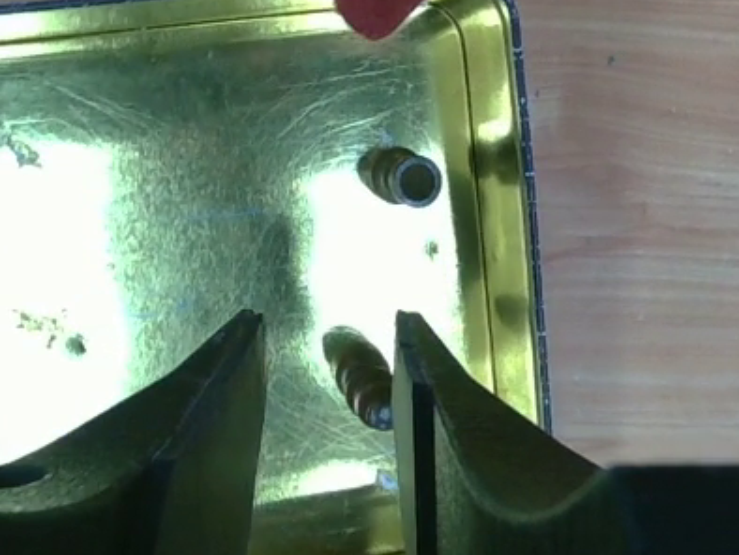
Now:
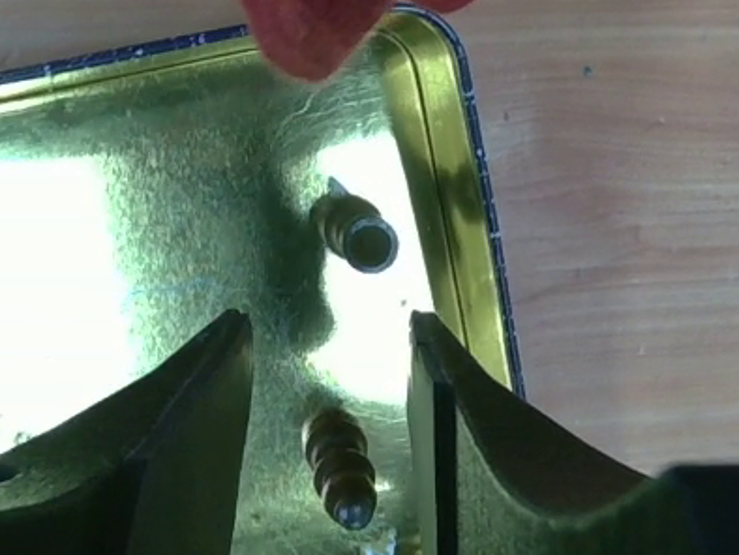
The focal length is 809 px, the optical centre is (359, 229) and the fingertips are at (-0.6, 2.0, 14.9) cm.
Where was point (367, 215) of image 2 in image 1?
[415, 157]
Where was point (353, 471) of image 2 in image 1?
[382, 384]
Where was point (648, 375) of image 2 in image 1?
[644, 341]
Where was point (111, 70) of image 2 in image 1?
[199, 14]
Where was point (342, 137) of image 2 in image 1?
[393, 95]
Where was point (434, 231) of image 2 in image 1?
[467, 187]
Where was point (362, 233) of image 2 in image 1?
[411, 170]
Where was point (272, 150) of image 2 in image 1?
[331, 101]
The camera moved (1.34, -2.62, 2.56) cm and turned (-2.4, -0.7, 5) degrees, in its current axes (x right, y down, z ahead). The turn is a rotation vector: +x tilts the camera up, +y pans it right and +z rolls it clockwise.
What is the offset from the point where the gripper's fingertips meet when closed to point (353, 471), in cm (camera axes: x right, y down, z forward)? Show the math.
Same point in image 1: (382, 384)
Lens distortion: small
With the camera's turn undone = (382, 384) rotated by (2.4, 0.7, -5) degrees = (404, 346)
Shift in y = 346 − 471 = -125 px
Pixels from centre = 346 − 229 = 117 px
Depth = (focal length × move down − pixels from centre × move ahead) ÷ shift = (809 × (-2.62) − 117 × 2.56) ÷ (-125) = (-2119.58 − 299.52) ÷ (-125) = -2419.1 ÷ (-125) = 19.4 cm
Right of the camera = (x − centre x) × depth ÷ focal length = (353 − 359) × 19.4 ÷ 809 = -0.1 cm
Down from the camera = (y − centre y) × depth ÷ focal length = (471 − 229) × 19.4 ÷ 809 = 5.8 cm
From the fingertips = (right, down, depth) − fingertips = (-0.1, 5.8, 19.4) − (-0.6, 2.0, 14.9) = (0.5, 3.8, 4.5) cm
Would the fingertips close on that exact spot? no
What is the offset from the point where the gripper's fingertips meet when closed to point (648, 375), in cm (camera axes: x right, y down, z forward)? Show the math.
Same point in image 1: (644, 341)
Lens distortion: small
With the camera's turn undone = (644, 341) rotated by (2.4, 0.7, -5) degrees = (661, 281)
Shift in y = 281 − 375 = -94 px
Pixels from centre = 281 − 229 = 52 px
Depth = (focal length × move down − pixels from centre × move ahead) ÷ shift = (809 × (-2.62) − 52 × 2.56) ÷ (-94) = (-2119.58 − 133.12) ÷ (-94) = -2252.7 ÷ (-94) = 24.0 cm
Right of the camera = (x − centre x) × depth ÷ focal length = (648 − 359) × 24.0 ÷ 809 = 8.6 cm
Down from the camera = (y − centre y) × depth ÷ focal length = (375 − 229) × 24.0 ÷ 809 = 4.3 cm
From the fingertips = (right, down, depth) − fingertips = (8.6, 4.3, 24.0) − (-0.6, 2.0, 14.9) = (9.2, 2.3, 9.1) cm
Would the fingertips close on that exact spot? no
